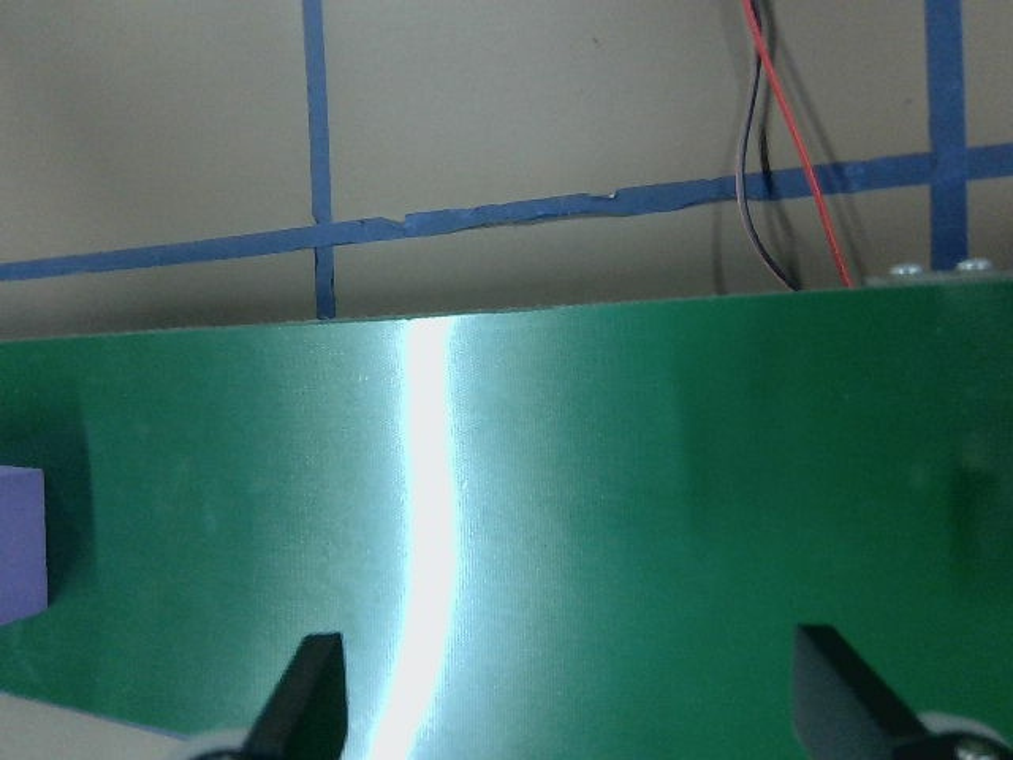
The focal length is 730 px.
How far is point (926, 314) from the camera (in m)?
0.170
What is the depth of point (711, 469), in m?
0.191
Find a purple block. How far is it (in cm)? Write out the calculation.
Position in the image: (19, 543)
Edges: (24, 467), (24, 618)
Size in pixels = 618 - 467 = 151 px
Actual size ≈ 6.1 cm
Depth = focal length * actual size / size in pixels = 730 * 6.1 / 151 = 29.5 cm
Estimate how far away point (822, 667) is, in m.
0.132
